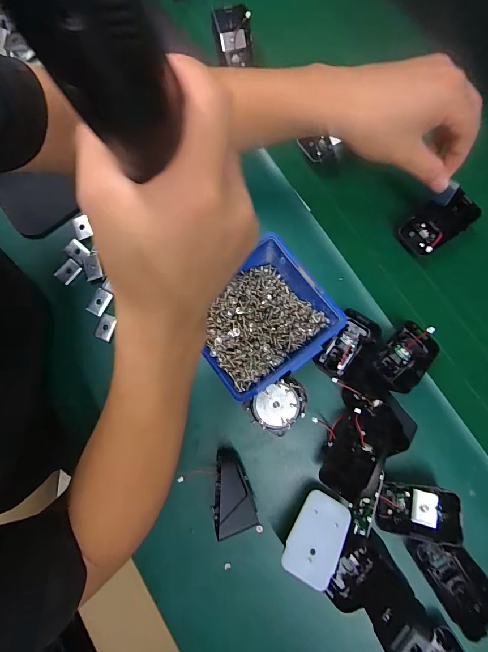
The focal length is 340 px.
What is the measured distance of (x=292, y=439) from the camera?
340 millimetres

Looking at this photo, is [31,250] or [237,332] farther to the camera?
[31,250]

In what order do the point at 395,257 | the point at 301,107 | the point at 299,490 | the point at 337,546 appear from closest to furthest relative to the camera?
the point at 301,107 → the point at 337,546 → the point at 299,490 → the point at 395,257

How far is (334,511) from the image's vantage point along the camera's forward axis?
304mm

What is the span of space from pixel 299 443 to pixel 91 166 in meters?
0.294

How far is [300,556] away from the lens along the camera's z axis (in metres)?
0.287

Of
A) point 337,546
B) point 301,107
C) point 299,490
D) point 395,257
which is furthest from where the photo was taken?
point 395,257

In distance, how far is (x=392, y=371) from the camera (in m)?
0.330

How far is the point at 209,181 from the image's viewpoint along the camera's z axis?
14.3cm

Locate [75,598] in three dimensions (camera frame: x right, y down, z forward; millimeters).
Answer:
(-110, 176, 219)

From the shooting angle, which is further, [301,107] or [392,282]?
[392,282]

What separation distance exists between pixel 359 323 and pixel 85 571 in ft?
0.989

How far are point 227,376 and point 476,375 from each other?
0.255m

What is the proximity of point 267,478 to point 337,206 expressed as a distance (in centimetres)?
30.4

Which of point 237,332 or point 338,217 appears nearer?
point 237,332

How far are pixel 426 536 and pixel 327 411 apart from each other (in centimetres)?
13.2

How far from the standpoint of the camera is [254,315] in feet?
1.085

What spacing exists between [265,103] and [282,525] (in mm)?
367

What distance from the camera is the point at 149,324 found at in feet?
0.605

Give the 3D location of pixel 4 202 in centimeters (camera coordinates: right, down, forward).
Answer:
(-27.3, -14.1, 38.6)

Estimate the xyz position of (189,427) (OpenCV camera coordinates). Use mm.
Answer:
(-55, 103, 343)

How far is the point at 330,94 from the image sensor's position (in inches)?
9.81

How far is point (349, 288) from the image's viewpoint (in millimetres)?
361
